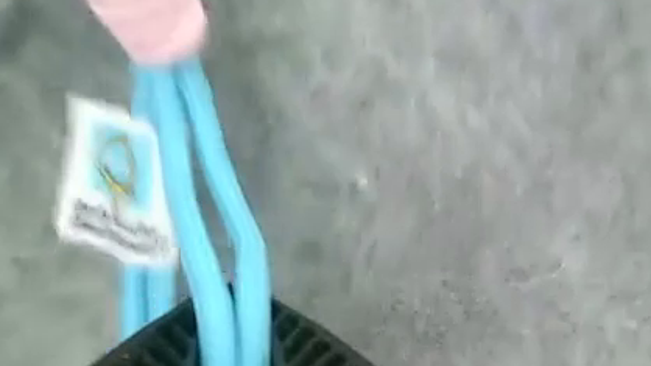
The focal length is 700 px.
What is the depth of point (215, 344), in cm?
11.8
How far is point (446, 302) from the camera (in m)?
0.20
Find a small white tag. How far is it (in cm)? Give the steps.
Location: (112, 200)
Edges: (113, 255), (129, 114)
Size in the image = √((129 − 113)² + (255 − 114)²) = 142 px
True size ≈ 3.3 cm
Distance = focal length × true size / size in the image = 700 × 3.3 / 142 = 16.3 cm
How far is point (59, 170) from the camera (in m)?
0.16
